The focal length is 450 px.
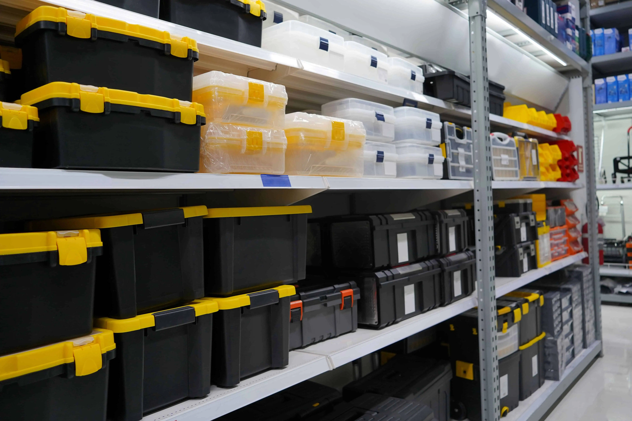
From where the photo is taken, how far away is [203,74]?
4.26 feet

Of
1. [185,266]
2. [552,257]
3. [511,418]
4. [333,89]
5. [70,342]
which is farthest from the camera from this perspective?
[552,257]

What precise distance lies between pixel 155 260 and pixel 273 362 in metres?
0.51

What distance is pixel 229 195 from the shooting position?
6.03 feet

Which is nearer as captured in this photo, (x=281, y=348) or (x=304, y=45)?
(x=281, y=348)

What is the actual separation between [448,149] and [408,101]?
327 millimetres

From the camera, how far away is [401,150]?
209 cm

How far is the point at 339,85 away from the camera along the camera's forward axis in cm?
185

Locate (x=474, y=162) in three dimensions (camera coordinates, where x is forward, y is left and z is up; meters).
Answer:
(2.30, -0.81, 0.24)

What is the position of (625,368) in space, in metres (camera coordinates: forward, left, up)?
(3.48, -2.39, -1.22)

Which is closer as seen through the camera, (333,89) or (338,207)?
(333,89)

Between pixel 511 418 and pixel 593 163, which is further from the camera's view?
pixel 593 163

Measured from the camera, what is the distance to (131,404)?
3.33 feet

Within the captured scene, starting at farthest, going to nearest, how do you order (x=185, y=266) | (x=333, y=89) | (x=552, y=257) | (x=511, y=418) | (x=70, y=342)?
(x=552, y=257) > (x=511, y=418) > (x=333, y=89) > (x=185, y=266) > (x=70, y=342)

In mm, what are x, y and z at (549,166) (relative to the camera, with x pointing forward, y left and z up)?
(3521, -1818, 343)

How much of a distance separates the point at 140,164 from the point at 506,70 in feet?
10.1

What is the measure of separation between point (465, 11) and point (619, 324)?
3762 millimetres

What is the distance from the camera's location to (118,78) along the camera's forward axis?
3.38ft

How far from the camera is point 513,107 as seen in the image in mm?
3277

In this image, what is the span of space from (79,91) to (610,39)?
6.30 m

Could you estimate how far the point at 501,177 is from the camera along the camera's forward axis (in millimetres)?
2832

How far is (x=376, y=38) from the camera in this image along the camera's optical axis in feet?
7.47

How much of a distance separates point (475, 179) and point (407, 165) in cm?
45
